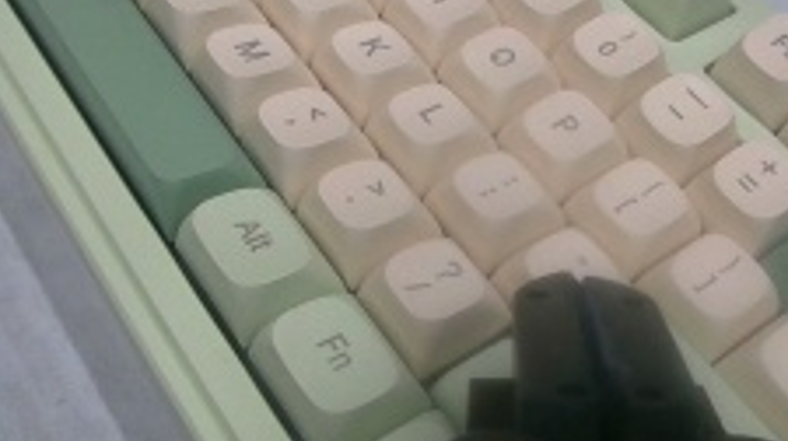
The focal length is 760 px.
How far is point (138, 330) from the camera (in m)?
0.11
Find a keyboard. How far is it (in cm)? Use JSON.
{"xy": [369, 106], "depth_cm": 13.1}
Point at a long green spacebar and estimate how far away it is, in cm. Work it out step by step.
Position in the image: (176, 155)
Edges: (61, 73), (146, 18)
Apparent span = √((146 - 61)² + (73 - 18)²) = 101 px
True span ≈ 1.7 cm
Distance = focal length · true span / apparent span = 760 · 1.7 / 101 = 12.8 cm
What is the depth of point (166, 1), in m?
0.13
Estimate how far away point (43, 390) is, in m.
0.12
